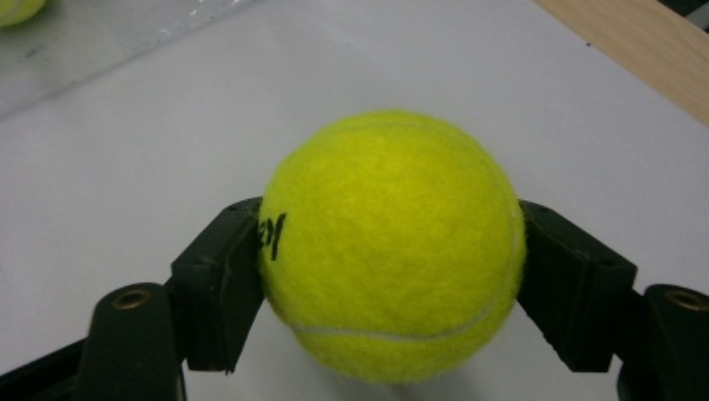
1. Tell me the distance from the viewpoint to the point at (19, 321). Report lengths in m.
around 0.140 m
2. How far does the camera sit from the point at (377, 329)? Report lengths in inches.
around 2.9 in
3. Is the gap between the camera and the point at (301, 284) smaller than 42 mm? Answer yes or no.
no
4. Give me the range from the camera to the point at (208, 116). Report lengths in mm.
around 179 mm
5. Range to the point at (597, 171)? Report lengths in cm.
around 17.0 cm
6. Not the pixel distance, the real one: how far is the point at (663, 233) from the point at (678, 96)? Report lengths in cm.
around 11.1 cm
